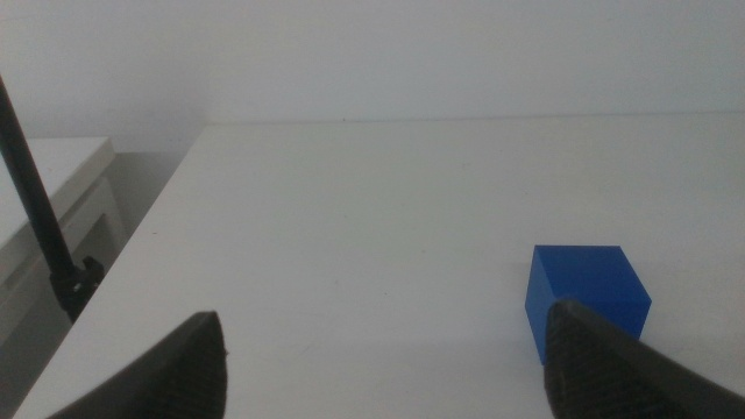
**Am I closer to the blue cube or to the black rod?
1) the blue cube
2) the black rod**
1)

